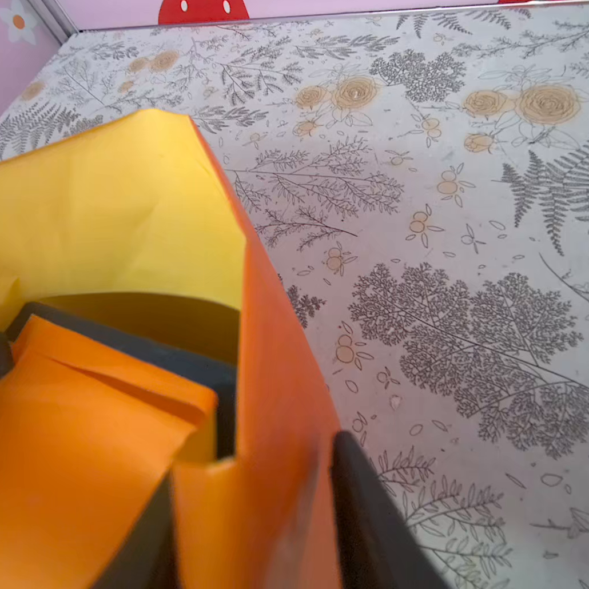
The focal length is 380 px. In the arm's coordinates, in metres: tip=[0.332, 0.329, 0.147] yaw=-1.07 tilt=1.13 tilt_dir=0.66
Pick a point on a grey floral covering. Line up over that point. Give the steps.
Grey floral covering: pixel (530, 192)
Going straight down, the gripper lands at: (350, 504)
Offset right in the picture ≈ 0.138 m
Offset up in the picture ≈ 0.162 m
Picture right, in the arm's axes = (cos(yaw), sin(yaw)) = (cos(-1.07), sin(-1.07)) = (0.480, -0.877)
Picture up, in the arm's axes = (-sin(yaw), cos(yaw)) = (0.877, 0.480)
Move = offset right × picture right + offset up × picture up = 0.138 × (0.480, -0.877) + 0.162 × (0.877, 0.480) = (0.208, -0.043) m
New position = tip + move = (0.332, 0.329) + (0.208, -0.043) = (0.540, 0.286) m
Distance to move = √(0.208² + (-0.043)²) = 0.212 m
Lined up before moving (within 0.02 m)? 0.212 ≥ 0.02, so no
